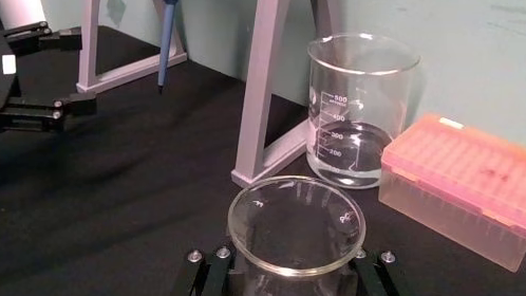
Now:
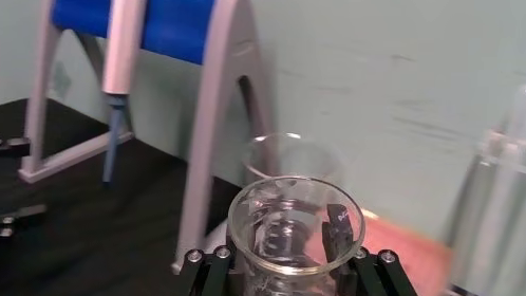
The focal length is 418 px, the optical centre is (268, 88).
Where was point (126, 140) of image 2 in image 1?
[180, 61]
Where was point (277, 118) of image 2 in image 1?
[346, 20]
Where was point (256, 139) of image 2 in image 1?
[323, 39]
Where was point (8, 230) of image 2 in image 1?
[58, 114]
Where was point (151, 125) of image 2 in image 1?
[206, 44]
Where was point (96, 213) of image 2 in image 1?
[151, 124]
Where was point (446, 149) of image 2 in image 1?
out of view
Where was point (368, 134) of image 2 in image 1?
[456, 31]
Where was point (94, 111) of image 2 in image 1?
[148, 34]
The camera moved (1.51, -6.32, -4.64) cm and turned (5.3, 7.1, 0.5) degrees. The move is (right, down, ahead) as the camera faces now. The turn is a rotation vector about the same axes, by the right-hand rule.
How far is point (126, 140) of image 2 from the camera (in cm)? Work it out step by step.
Same point in image 1: (180, 61)
Lens distortion: small
With the camera's turn undone = (180, 61) rotated by (-5.3, -7.1, -0.5) degrees = (124, 101)
Shift in y = 101 - 140 = -39 px
Pixels from centre = 101 - 88 = 13 px
Depth = (focal length * move down - pixels from centre * move ahead) / shift = (418 * (-6.32) - 13 * (-4.64)) / (-39) = (-2641.76 - (-60.32)) / (-39) = -2581.44 / (-39) = 66.2 cm
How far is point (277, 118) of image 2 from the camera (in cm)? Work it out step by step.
Same point in image 1: (346, 20)
Lens distortion: small
With the camera's turn undone = (346, 20) rotated by (-5.3, -7.1, -0.5) degrees = (292, 60)
Shift in y = 60 - 118 = -58 px
Pixels from centre = 60 - 88 = -28 px
Depth = (focal length * move down - pixels from centre * move ahead) / shift = (418 * (-6.32) - (-28) * (-4.64)) / (-58) = (-2641.76 - 129.92) / (-58) = -2771.68 / (-58) = 47.8 cm
